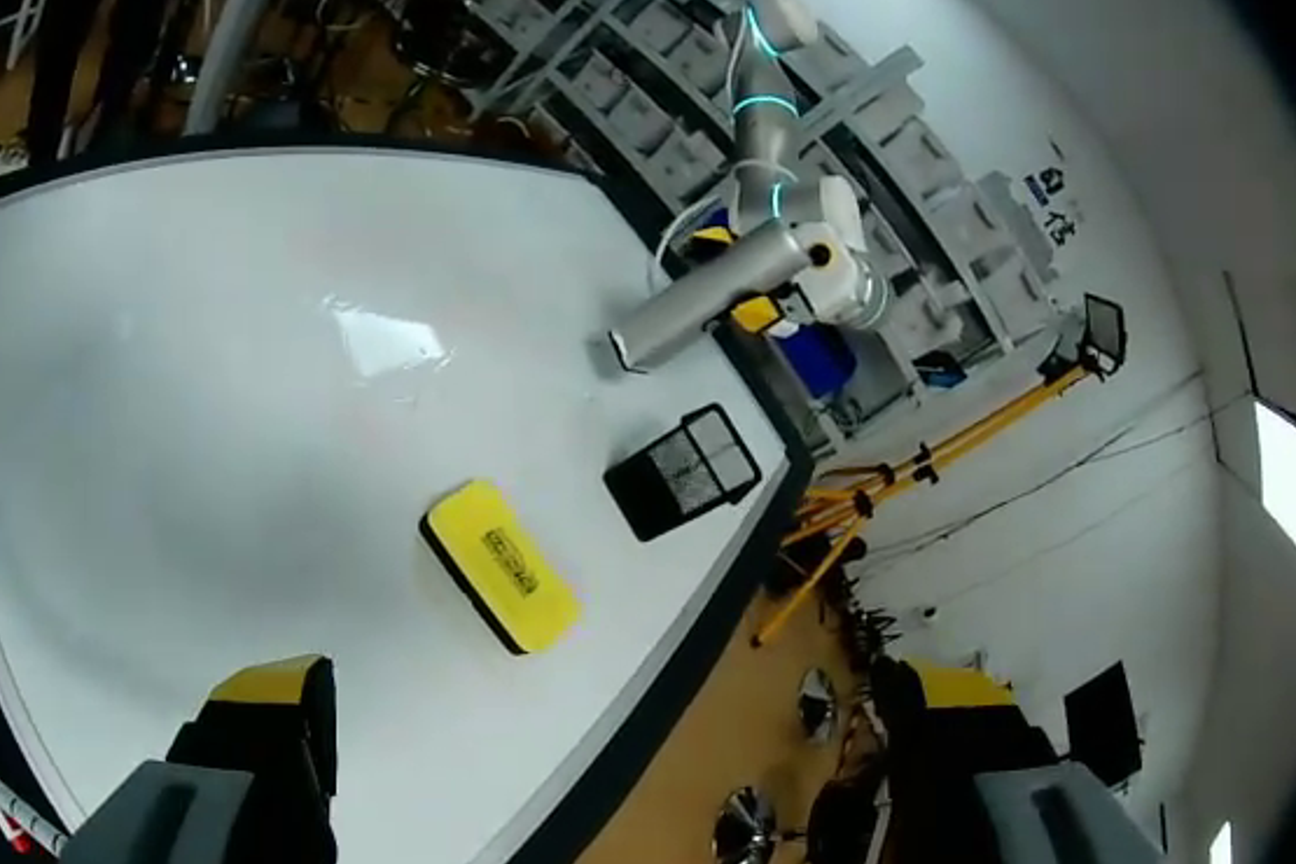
### Along its longest axis, how long is the yellow eraser at (472,531)? Give it in cm.
around 11.2cm

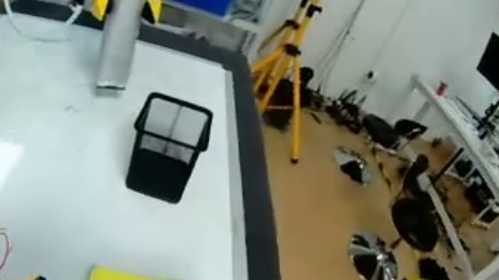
### Along its longest axis, how long is the black holder at (174,127)? Give it in cm.
around 12.1cm

